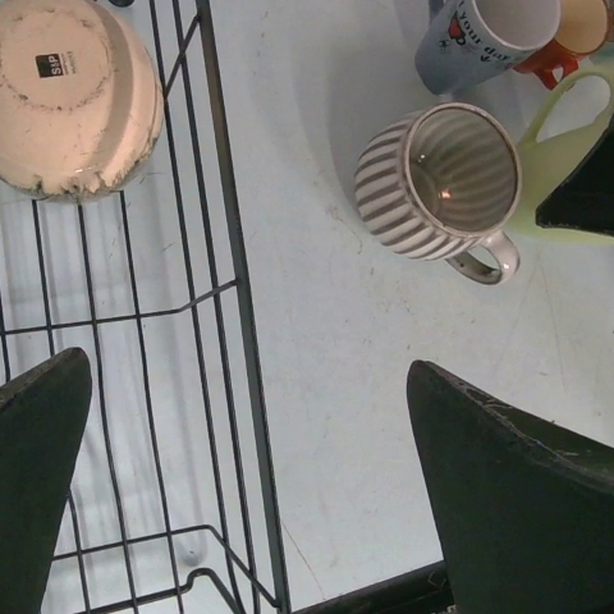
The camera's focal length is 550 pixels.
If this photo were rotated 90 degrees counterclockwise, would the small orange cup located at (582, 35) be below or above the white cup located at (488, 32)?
above
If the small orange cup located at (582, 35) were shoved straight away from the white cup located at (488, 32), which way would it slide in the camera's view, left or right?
right
